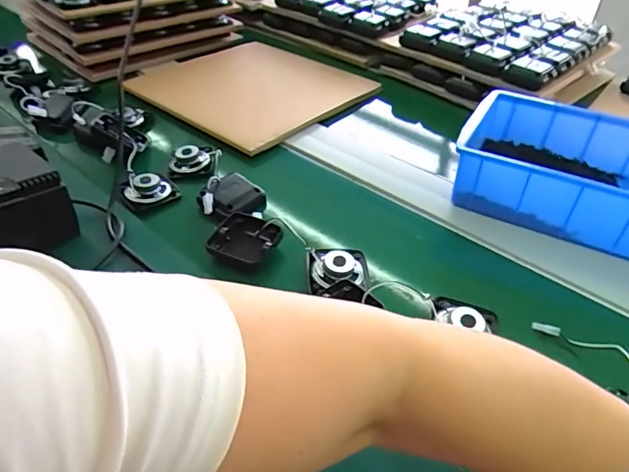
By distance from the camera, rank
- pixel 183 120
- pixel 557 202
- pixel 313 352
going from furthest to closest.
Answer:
pixel 183 120
pixel 557 202
pixel 313 352

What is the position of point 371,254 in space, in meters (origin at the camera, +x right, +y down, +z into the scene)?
(0.081, 0.026, 0.631)

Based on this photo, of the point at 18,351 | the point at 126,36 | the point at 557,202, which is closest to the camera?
the point at 18,351

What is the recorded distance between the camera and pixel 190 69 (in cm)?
100.8

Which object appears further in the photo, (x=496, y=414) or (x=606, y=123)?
(x=606, y=123)

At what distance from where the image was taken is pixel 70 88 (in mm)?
880

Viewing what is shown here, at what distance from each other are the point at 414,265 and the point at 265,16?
816 millimetres

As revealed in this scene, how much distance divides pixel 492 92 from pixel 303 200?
31.1 cm

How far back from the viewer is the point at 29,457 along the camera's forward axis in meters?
0.129

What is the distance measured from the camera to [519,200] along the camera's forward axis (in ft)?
1.722

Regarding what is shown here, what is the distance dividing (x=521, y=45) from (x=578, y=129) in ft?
0.827

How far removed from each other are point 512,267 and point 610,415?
0.361m

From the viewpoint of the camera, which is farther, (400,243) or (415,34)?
(415,34)

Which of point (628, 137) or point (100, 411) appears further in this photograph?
point (628, 137)

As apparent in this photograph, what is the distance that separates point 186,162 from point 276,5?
0.587 metres

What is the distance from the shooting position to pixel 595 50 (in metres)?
0.804

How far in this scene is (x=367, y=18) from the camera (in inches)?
36.05

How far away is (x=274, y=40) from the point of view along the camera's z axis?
1.099 metres

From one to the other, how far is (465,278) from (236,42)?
2.708ft

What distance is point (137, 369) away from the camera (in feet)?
0.479

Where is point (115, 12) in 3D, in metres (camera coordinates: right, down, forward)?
(-0.400, -0.452, 0.928)

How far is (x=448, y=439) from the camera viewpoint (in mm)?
223

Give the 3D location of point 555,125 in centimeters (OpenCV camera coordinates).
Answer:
(34.4, -15.8, 62.8)
